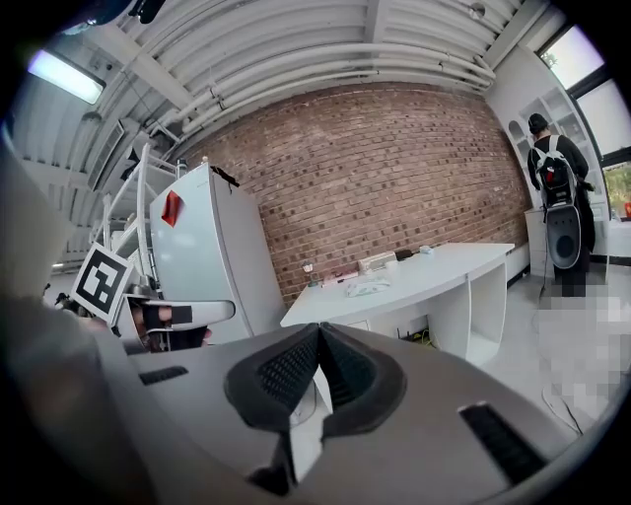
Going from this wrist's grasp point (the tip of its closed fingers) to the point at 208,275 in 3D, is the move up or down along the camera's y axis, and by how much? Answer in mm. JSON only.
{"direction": "down", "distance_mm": 53}

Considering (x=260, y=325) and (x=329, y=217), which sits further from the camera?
(x=329, y=217)

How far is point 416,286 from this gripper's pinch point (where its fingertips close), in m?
0.575

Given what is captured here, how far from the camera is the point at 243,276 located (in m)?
0.666

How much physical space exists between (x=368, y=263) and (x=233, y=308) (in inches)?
33.07

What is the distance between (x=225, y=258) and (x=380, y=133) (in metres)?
1.469

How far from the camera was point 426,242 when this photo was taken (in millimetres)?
1049

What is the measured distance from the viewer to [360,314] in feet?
1.618

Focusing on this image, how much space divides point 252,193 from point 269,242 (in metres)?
0.441

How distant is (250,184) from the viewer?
114.3 cm

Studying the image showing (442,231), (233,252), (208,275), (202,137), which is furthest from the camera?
(202,137)

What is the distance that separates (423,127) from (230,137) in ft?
6.166

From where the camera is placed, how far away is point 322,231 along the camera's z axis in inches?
43.80

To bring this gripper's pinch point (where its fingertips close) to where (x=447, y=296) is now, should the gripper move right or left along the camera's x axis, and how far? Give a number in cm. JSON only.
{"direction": "right", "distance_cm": 71.9}

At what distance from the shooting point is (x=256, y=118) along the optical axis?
3.659 ft

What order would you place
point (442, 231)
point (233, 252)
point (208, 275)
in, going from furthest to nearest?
1. point (442, 231)
2. point (233, 252)
3. point (208, 275)

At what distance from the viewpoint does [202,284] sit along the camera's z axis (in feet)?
1.791

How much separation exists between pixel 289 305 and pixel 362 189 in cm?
108.1

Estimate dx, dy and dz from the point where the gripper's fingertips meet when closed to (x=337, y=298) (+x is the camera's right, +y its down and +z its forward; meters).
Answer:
(0.092, 0.169, 0.566)

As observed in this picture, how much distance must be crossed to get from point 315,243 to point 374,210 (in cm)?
51.5

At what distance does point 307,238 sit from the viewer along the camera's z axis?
112.4 cm

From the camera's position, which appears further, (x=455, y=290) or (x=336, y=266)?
(x=336, y=266)

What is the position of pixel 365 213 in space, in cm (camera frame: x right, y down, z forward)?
(34.6, -28.1, 108.1)

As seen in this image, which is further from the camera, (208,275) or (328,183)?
(328,183)

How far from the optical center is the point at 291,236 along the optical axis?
113.3 cm

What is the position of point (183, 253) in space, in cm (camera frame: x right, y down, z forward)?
(-62.5, 1.5, 54.8)

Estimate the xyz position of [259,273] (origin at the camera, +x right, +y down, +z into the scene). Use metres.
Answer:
(-0.356, 0.137, 0.849)
